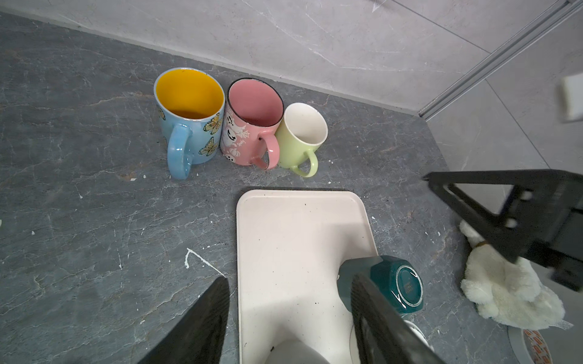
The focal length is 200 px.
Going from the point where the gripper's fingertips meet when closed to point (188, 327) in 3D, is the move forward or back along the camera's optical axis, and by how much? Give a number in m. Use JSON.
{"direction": "back", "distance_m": 0.033}

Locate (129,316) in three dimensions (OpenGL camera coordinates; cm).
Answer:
(-19.0, -15.7, -24.0)

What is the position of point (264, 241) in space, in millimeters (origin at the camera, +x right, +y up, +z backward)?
(-43, -104, -335)

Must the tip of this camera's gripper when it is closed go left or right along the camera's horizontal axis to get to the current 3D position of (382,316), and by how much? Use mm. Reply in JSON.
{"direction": "right", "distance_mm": 29}

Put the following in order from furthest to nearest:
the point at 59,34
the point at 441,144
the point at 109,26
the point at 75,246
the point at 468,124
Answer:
the point at 441,144 > the point at 468,124 > the point at 109,26 > the point at 59,34 > the point at 75,246

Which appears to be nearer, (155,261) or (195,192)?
(155,261)

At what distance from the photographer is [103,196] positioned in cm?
28.0

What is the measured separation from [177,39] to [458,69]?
77.8cm

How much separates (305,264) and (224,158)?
22.6cm

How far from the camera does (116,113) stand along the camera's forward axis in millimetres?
333

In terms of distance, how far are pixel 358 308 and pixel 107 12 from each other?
58.3 cm

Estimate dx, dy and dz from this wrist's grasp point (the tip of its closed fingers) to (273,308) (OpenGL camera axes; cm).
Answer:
(-2.6, -13.5, -20.4)

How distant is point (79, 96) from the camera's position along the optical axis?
0.322 metres

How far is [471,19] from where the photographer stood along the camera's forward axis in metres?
0.495

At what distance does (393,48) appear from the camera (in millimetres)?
531

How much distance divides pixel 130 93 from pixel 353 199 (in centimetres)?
46.5

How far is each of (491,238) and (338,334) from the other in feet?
0.854

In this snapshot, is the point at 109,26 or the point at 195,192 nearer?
the point at 195,192

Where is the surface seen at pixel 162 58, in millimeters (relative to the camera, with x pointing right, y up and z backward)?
(-259, 217, -411)

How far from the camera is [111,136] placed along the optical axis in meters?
0.316

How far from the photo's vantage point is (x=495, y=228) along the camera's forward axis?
0.157 metres

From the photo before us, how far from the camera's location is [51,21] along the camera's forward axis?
14.19 inches

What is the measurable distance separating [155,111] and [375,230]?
0.481 m

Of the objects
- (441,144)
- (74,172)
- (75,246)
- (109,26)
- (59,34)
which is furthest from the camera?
(441,144)

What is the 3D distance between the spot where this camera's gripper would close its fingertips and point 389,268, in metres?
0.238

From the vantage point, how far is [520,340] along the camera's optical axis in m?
0.441

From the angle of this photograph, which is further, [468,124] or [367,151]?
[468,124]
